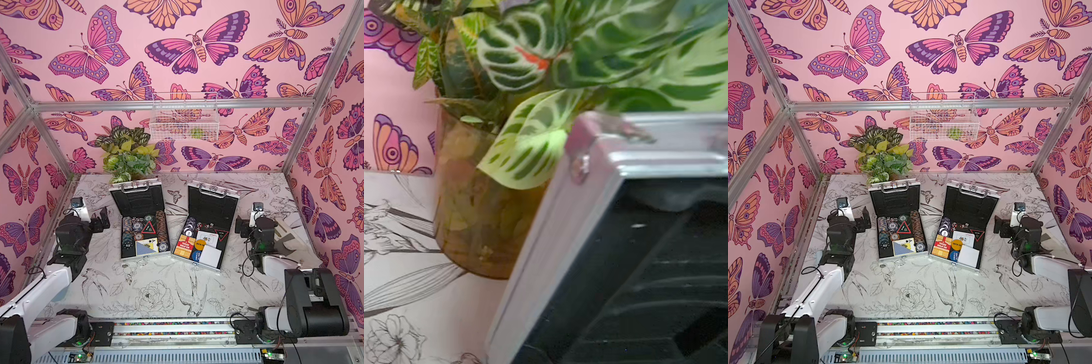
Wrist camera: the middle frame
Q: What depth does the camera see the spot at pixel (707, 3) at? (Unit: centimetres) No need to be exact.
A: 18cm
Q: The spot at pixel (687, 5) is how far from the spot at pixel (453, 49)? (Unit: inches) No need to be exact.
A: 6in
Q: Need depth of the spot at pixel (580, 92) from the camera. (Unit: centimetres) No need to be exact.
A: 20cm
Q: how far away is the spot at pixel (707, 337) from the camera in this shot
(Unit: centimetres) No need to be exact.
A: 29cm
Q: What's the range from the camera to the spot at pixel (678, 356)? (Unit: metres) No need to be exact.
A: 0.30m
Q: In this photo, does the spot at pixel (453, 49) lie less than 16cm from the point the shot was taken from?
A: no
